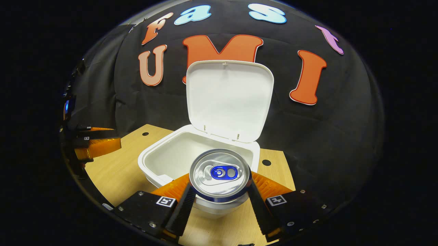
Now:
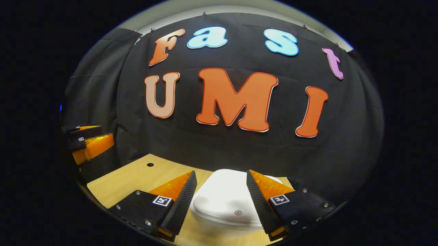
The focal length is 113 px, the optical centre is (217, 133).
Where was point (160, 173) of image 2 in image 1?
[155, 140]
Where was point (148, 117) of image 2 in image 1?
[143, 88]
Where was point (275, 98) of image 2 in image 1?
[262, 58]
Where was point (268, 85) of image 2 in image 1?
[253, 45]
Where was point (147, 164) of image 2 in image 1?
[142, 134]
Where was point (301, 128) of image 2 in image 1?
[296, 92]
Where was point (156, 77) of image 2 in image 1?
[148, 52]
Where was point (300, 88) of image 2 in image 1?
[291, 50]
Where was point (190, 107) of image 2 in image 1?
[176, 71]
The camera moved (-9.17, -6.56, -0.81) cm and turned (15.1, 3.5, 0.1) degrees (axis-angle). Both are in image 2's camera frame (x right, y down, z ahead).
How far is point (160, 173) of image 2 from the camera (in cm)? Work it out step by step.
Match in image 1: (155, 140)
Lens distortion: too large to triangulate
Estimated depth: about 59.7 cm
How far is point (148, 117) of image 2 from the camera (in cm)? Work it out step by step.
Match in image 1: (143, 88)
Lens distortion: too large to triangulate
Estimated depth: about 63.0 cm
